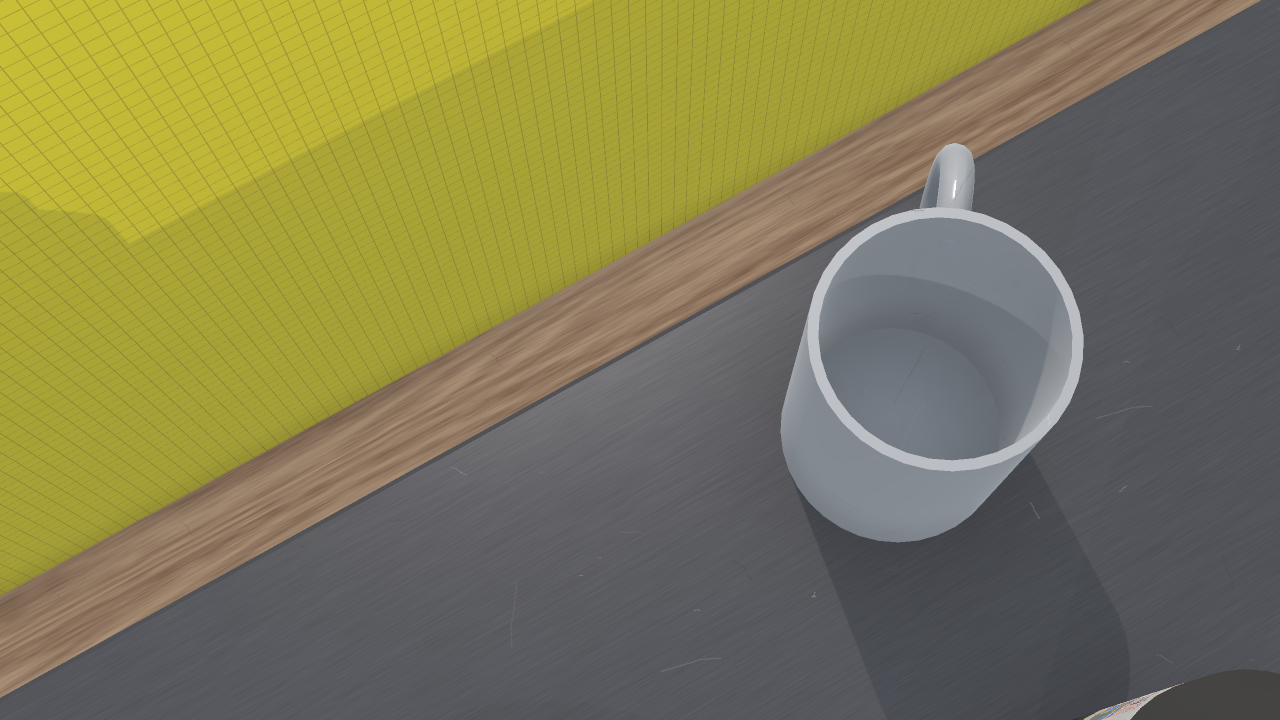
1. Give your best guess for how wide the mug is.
About 7.4 centimetres
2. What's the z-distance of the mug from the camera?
About 57.6 centimetres
